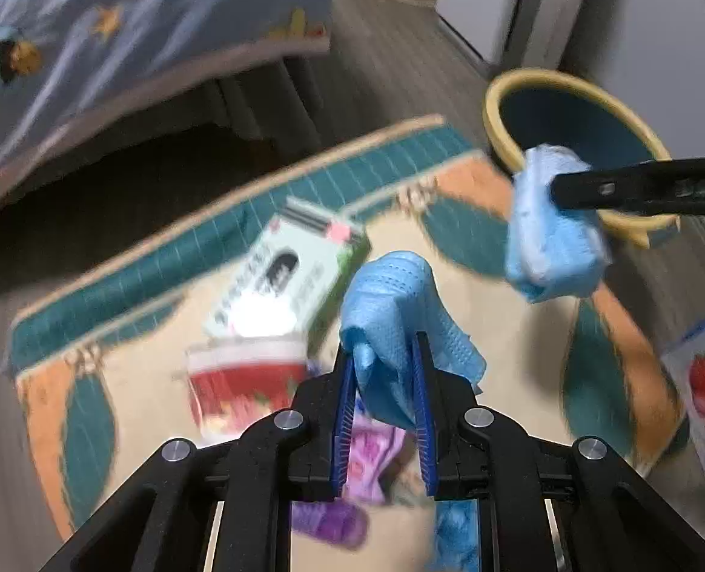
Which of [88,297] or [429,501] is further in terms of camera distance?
[88,297]

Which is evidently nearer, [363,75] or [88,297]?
[88,297]

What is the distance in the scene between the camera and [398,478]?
0.220 meters

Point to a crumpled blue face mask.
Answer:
(395, 305)

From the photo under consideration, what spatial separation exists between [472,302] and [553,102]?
339mm

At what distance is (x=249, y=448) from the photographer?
0.224 feet

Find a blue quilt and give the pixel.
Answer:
[83, 8]

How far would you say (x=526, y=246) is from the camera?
0.553ft

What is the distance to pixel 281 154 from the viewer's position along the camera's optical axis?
627 mm

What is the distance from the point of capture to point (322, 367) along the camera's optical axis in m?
0.252

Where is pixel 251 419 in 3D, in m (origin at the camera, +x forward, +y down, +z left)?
(0.208, 0.080, 0.062)

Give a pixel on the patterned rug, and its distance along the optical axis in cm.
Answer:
(101, 426), 22.8 cm

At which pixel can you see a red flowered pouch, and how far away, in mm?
(243, 384), 214 mm

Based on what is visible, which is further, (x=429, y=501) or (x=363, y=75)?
(x=363, y=75)

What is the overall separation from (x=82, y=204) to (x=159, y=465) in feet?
2.601

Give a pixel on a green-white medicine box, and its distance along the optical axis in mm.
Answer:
[283,281], 264 mm

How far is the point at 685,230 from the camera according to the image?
578 mm

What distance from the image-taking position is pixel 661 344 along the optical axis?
0.481 meters

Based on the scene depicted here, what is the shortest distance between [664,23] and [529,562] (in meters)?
0.961

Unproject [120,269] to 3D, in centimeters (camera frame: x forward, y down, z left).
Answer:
(27.9, -1.0, 20.3)

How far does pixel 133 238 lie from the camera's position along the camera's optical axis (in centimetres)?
58.0

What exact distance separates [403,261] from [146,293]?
0.790 ft
